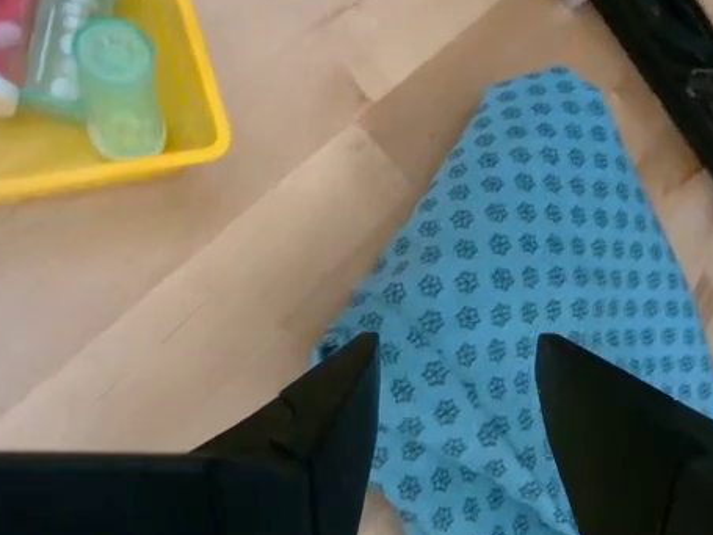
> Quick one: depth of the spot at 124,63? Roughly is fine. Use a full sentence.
The estimated depth of the spot at 124,63 from the camera is 18 cm.
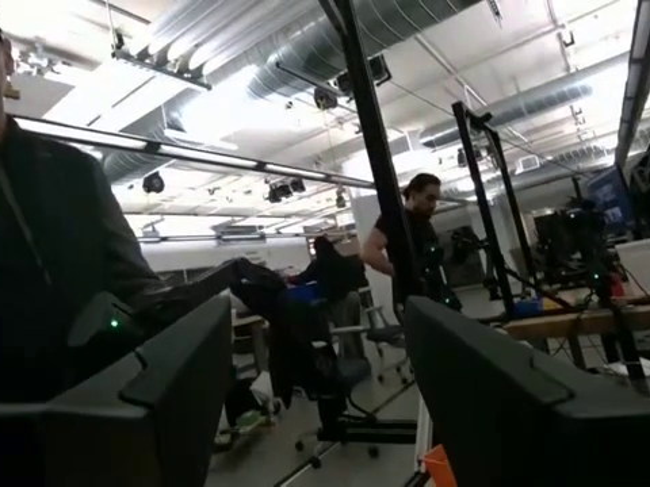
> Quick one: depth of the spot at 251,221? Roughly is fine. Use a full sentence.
The estimated depth of the spot at 251,221 from the camera is 537 cm.
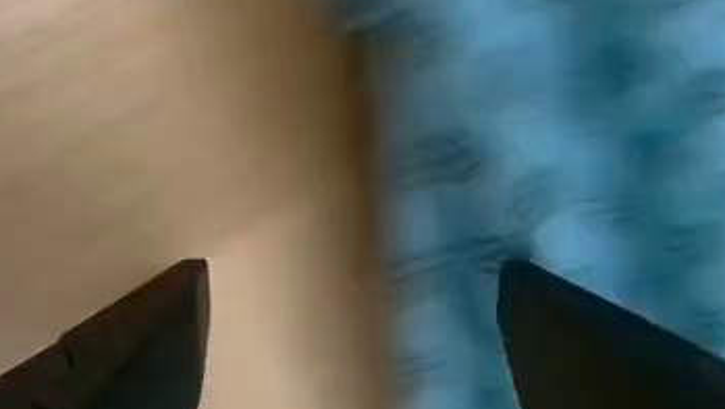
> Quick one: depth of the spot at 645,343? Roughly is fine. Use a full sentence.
The estimated depth of the spot at 645,343 from the camera is 8 cm.
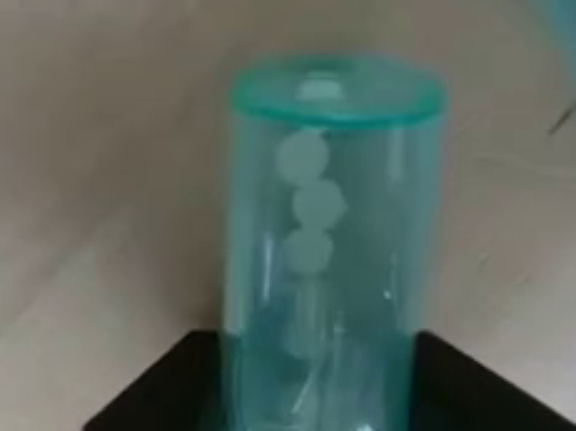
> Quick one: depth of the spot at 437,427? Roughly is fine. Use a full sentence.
The estimated depth of the spot at 437,427 from the camera is 9 cm.
